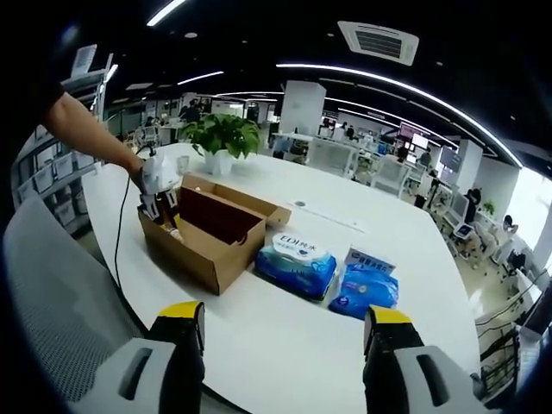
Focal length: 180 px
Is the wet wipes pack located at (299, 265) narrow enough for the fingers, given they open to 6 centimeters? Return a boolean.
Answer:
false
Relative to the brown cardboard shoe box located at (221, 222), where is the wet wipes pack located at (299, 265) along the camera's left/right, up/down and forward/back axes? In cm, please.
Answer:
right: 18.1 centimeters, down: 7.6 centimeters, back: 11.2 centimeters
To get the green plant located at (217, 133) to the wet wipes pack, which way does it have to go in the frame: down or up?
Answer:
down
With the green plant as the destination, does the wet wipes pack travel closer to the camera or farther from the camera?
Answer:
farther
